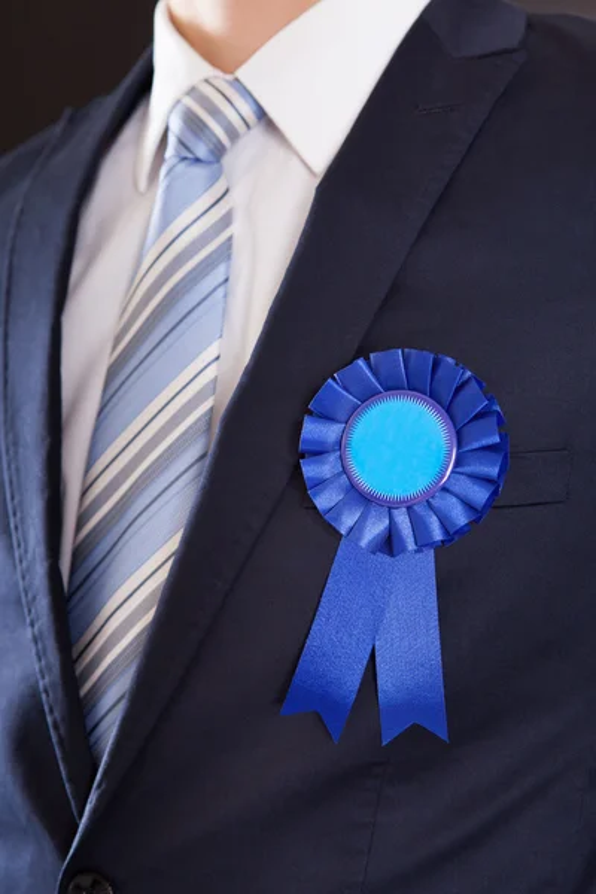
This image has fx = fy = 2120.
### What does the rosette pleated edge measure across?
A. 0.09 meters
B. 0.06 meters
A

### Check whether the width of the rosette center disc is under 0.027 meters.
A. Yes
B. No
B

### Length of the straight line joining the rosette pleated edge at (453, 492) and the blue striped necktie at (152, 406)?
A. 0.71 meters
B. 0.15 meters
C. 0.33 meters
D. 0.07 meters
B

